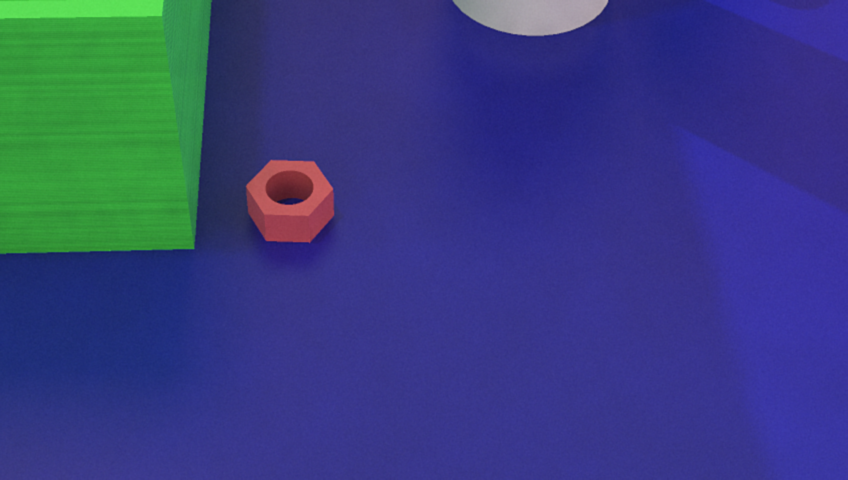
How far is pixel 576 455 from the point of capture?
31.8 cm

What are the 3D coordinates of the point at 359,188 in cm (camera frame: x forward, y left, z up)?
(37.2, 1.7, 1.4)

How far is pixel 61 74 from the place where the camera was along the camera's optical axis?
31.1 centimetres

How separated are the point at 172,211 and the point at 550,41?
0.431 ft

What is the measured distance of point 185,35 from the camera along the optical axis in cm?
34.8

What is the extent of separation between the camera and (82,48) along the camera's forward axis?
306mm

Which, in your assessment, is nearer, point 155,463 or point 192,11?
point 155,463

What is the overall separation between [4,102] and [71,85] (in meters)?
0.016

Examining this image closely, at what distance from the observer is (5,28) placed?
0.301 meters

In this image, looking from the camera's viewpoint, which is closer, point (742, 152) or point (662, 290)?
point (662, 290)

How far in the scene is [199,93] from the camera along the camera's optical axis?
380 millimetres

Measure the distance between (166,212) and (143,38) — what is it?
0.181 ft

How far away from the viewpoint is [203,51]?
0.394 m

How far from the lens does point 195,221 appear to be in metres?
0.361

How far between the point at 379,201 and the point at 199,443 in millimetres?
86

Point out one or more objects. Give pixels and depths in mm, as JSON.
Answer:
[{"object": "nut", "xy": [290, 185], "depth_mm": 366}]

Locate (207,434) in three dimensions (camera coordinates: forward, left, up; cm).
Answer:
(31.9, 4.9, -4.4)

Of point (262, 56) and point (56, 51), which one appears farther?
point (262, 56)
